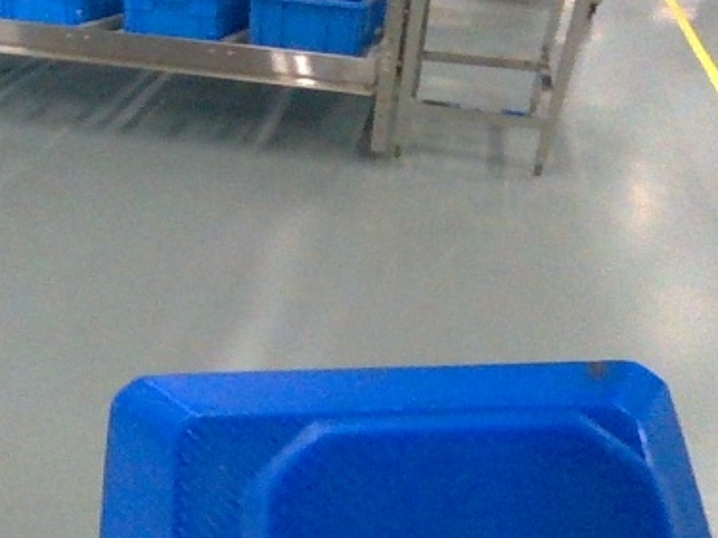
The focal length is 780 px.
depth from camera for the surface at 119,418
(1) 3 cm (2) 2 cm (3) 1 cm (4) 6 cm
4
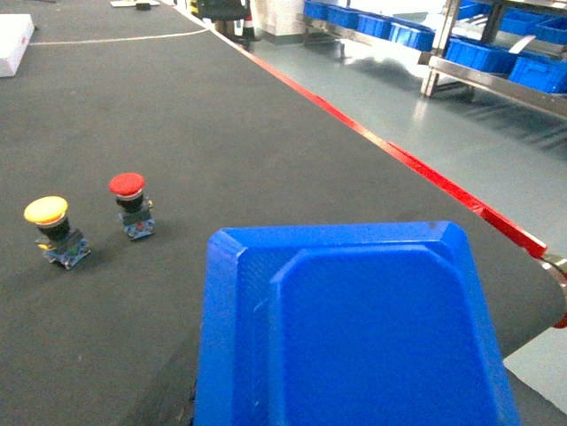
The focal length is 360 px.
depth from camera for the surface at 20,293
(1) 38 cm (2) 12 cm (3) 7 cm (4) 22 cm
1
